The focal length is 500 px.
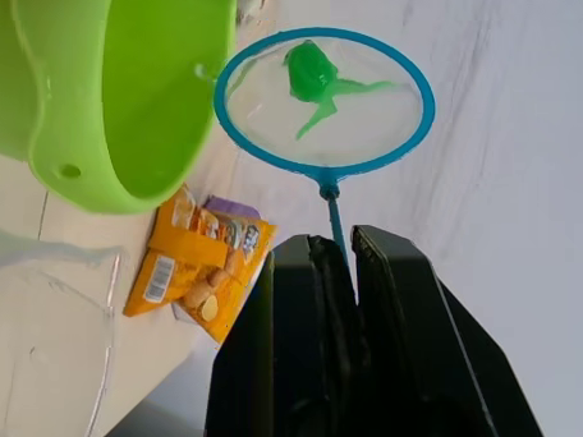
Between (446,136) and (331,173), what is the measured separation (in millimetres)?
558

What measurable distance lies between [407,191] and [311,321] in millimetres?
653

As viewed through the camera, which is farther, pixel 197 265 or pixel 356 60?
pixel 197 265

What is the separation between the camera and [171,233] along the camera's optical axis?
43.6 centimetres

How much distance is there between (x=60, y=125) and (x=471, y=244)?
0.647 m

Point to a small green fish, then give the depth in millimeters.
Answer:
[312,72], 195 millimeters

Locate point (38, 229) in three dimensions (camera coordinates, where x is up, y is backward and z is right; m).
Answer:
(-0.006, -0.278, -0.144)

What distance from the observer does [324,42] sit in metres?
0.202

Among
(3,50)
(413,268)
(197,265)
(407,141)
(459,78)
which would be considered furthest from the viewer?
(459,78)

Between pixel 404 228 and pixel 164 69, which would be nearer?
pixel 164 69

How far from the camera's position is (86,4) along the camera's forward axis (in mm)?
118

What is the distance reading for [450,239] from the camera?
0.702m

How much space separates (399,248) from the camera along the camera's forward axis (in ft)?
0.257

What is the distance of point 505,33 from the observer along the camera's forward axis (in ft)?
2.212

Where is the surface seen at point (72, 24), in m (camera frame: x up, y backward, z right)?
(0.047, -0.120, -0.053)

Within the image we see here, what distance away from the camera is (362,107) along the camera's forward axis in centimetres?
18.8

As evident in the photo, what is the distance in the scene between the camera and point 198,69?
0.229 m

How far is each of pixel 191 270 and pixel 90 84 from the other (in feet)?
1.105
